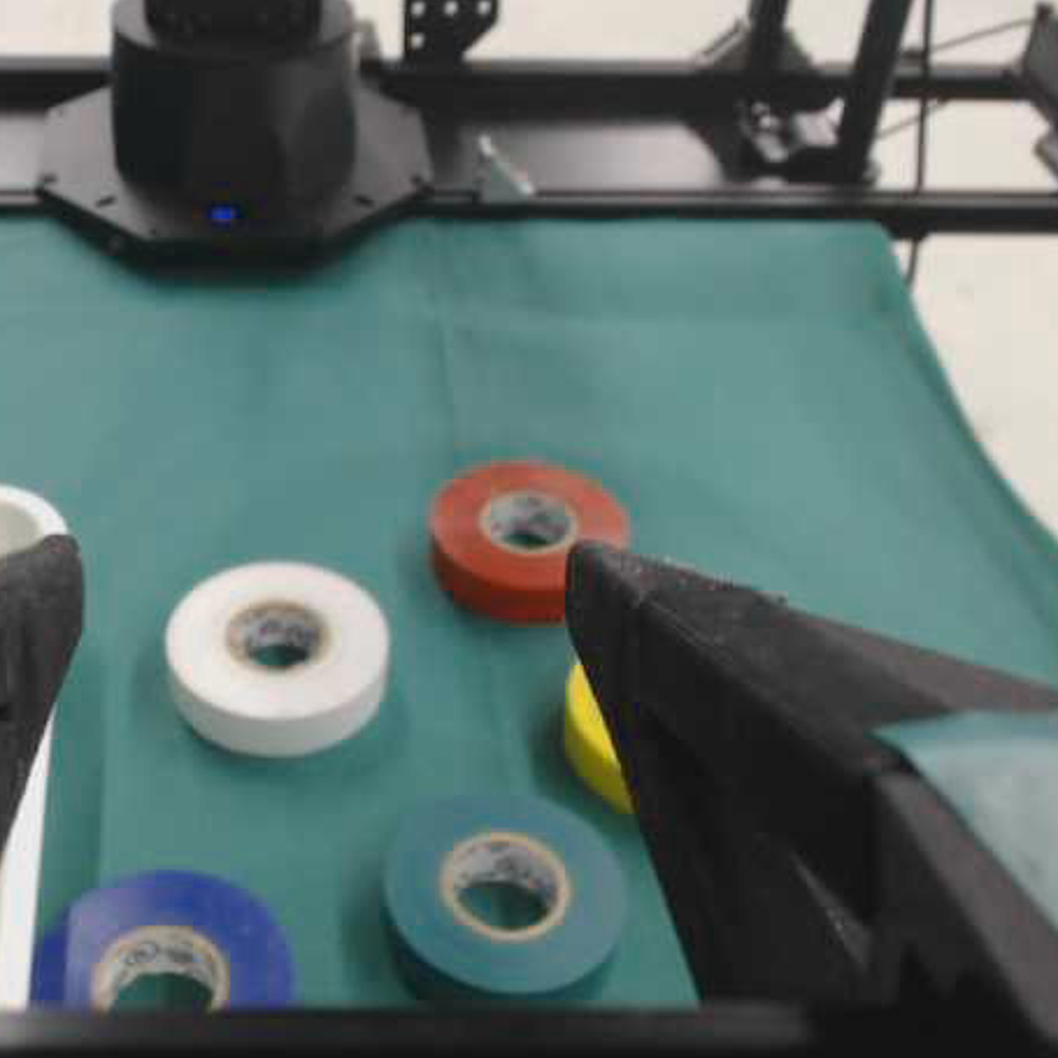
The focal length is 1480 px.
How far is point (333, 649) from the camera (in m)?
0.51
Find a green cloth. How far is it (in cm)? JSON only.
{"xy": [742, 375], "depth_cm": 67.6}
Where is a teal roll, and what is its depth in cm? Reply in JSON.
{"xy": [459, 842], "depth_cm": 44.5}
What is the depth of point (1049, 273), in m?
2.02
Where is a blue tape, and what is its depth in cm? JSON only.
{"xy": [194, 924], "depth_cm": 42.0}
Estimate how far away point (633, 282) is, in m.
0.73
